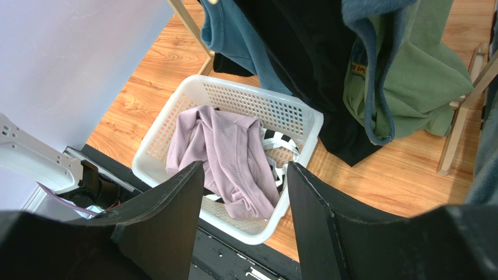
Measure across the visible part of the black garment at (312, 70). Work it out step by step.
True size ≈ 9.6 cm
Endpoints: (286, 86), (351, 49)
Size in pixels = √((351 - 286)² + (86 - 49)²) = 75 px
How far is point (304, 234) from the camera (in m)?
0.105
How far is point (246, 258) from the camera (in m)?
0.477
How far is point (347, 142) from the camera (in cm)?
47.5
